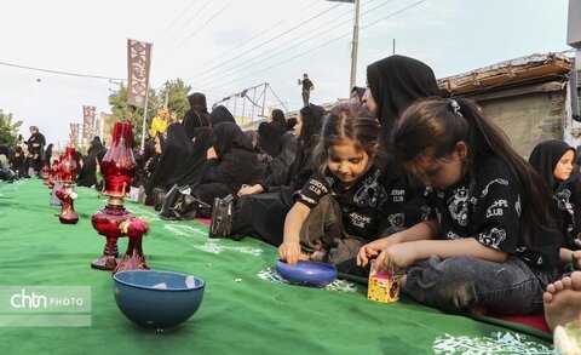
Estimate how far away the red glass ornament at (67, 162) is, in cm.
369.3
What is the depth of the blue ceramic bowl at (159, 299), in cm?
131.4
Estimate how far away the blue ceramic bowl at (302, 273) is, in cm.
220.1
